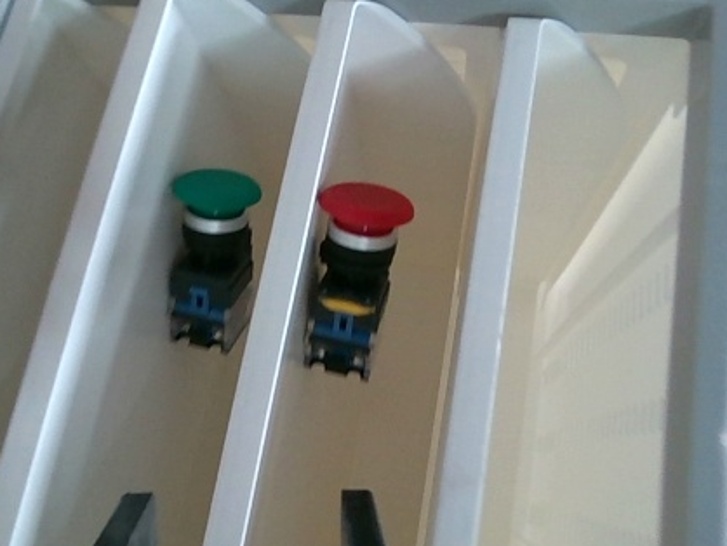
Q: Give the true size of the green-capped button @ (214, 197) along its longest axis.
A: approx. 3.6 cm
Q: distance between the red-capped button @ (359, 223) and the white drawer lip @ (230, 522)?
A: approx. 11.7 cm
